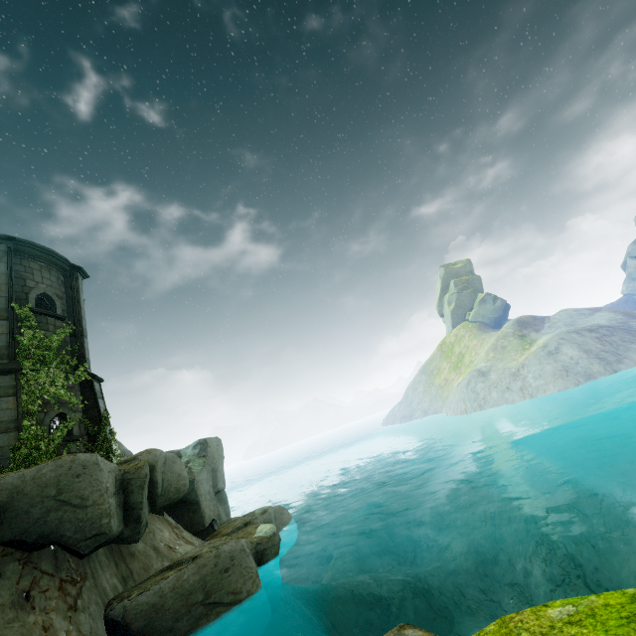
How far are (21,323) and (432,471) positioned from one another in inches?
1391

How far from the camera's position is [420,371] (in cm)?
6053

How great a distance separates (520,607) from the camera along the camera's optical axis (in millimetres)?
16734

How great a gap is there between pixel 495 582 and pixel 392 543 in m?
8.46

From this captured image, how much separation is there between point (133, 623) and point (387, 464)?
42897 millimetres

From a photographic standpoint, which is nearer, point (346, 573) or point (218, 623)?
point (218, 623)

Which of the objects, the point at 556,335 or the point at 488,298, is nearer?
the point at 556,335

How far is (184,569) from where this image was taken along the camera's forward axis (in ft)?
28.3

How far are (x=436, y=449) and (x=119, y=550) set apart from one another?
3538cm

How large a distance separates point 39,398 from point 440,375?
174 feet

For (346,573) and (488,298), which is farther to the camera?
(488,298)

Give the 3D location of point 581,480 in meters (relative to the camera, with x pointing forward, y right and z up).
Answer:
(18.34, 15.22, -9.37)

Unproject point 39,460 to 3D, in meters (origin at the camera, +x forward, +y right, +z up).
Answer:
(10.55, -9.24, -4.73)

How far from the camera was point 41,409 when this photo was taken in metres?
11.4

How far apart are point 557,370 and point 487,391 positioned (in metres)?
6.68

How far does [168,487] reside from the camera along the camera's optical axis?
13.0 m

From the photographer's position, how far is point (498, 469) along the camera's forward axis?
24422 millimetres

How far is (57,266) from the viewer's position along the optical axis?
581 inches

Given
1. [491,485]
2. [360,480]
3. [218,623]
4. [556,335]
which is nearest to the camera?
[218,623]

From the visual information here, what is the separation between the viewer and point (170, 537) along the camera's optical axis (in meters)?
11.6

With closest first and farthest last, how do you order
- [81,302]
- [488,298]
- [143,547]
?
[143,547], [81,302], [488,298]

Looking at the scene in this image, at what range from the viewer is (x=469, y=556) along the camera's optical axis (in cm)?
2027

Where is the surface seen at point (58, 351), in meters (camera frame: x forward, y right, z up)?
(13.19, -10.78, -1.38)
